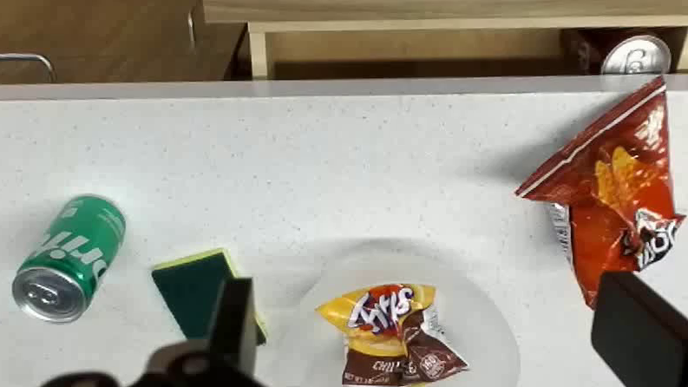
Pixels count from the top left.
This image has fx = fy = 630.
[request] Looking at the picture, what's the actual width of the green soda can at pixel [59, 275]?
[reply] 50 mm
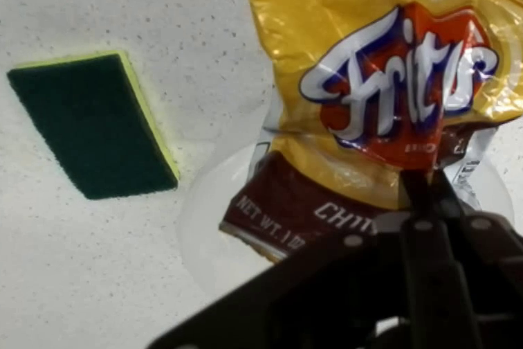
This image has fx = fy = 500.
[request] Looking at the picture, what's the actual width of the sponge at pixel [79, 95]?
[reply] 72 mm
